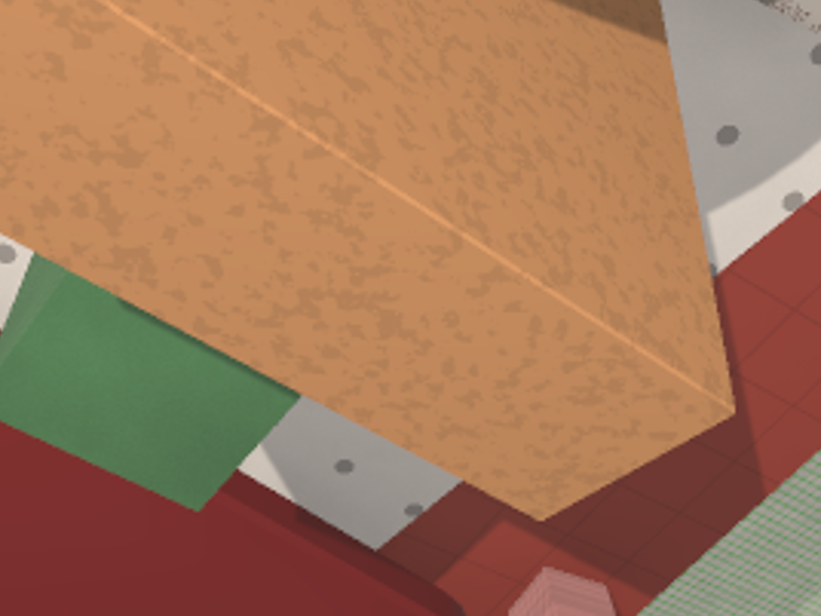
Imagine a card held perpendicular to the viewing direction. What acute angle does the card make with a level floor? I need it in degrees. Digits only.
35

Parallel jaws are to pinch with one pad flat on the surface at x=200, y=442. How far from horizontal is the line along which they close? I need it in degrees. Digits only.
90

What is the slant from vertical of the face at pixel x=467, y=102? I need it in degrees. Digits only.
15

